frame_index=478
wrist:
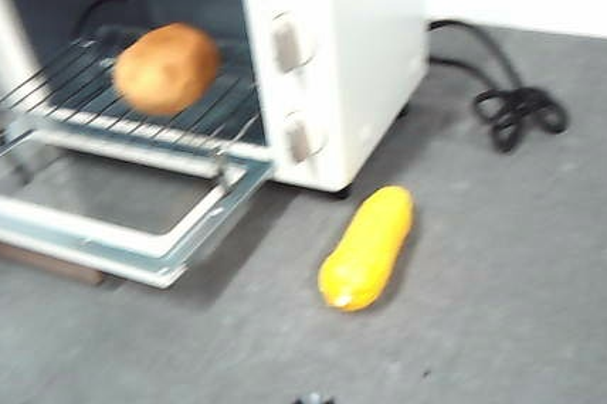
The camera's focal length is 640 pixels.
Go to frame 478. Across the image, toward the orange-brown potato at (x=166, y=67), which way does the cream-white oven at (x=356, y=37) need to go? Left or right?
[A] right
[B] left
B

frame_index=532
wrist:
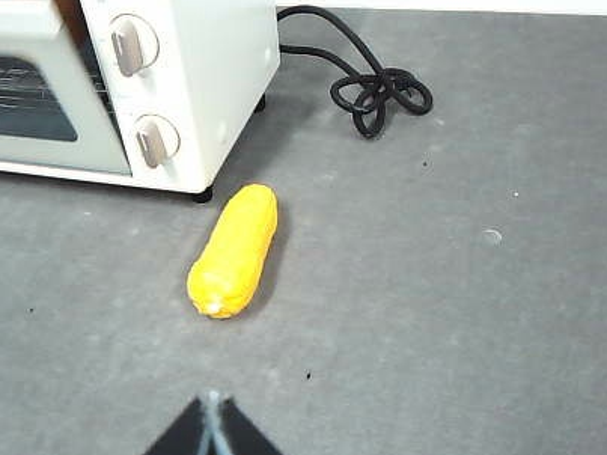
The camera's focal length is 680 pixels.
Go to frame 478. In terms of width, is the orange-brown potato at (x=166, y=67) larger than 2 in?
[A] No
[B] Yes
B

